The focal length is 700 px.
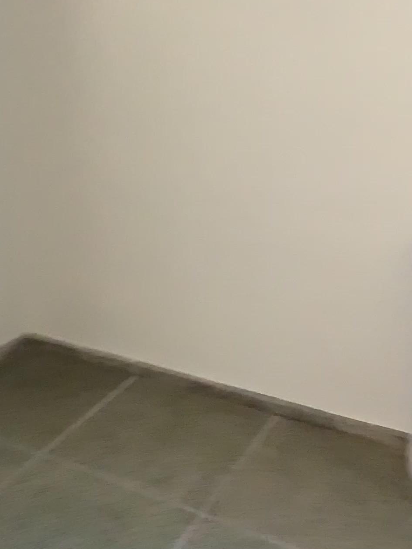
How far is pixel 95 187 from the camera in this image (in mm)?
2902

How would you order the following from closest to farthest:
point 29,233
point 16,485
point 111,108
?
point 16,485 < point 111,108 < point 29,233

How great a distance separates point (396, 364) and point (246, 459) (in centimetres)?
65

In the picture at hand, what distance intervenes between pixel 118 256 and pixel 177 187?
437 mm

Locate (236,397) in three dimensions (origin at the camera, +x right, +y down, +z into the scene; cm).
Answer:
(13, 51, 292)

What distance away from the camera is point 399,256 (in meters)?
2.43

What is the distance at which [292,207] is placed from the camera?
2.55m

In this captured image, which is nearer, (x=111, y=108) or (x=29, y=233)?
(x=111, y=108)

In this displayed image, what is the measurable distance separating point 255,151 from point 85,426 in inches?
49.4

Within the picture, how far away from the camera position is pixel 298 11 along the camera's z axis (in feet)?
7.60

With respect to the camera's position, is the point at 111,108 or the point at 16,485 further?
the point at 111,108

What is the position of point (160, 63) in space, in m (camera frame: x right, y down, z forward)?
(-0.17, -0.79, 2.59)

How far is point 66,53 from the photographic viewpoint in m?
2.75

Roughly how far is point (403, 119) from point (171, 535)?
4.98ft

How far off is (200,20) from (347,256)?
99cm

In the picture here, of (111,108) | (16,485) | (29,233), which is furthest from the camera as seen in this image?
(29,233)

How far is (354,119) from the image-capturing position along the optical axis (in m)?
2.35

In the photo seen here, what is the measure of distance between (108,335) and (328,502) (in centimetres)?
125

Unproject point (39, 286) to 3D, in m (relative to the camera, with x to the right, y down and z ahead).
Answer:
(-0.78, 0.05, 3.23)

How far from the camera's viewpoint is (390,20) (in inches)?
86.8

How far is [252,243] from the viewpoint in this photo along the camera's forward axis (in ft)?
8.77

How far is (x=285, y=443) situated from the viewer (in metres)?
2.67
